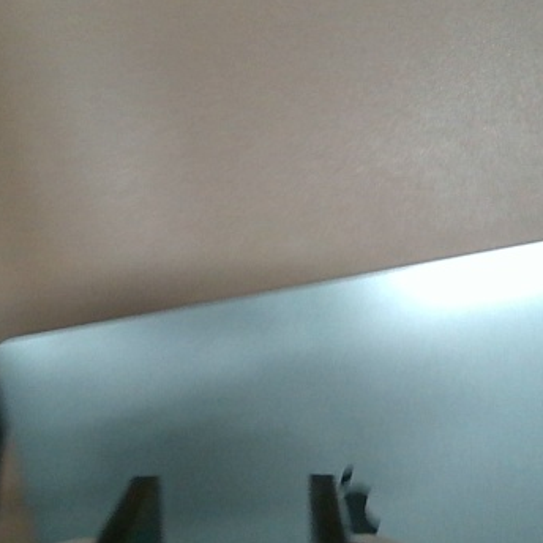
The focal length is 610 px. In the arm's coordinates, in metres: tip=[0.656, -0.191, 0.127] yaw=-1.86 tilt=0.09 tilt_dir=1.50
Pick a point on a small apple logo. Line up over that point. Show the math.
Small apple logo: at (360, 499)
Spot straight below the gripper: (275, 384)
Error right in the image ≈ 0.038 m
Error up in the image ≈ -0.054 m
Image right, in the arm's axes = (cos(yaw), sin(yaw)) = (cos(-1.86), sin(-1.86)) = (-0.285, -0.958)
Image up, in the arm's axes = (-sin(yaw), cos(yaw)) = (0.958, -0.285)
Move = error right × image right + error up × image up = 0.038 × (-0.285, -0.958) + (-0.054) × (0.958, -0.285) = (-0.063, -0.021) m
New position = tip + move = (0.656, -0.191) + (-0.063, -0.021) = (0.593, -0.212) m
Distance to move = √((-0.063)² + (-0.021)²) = 0.066 m
Lined up before the move (within 0.02 m)? 0.066 ≥ 0.02, so no
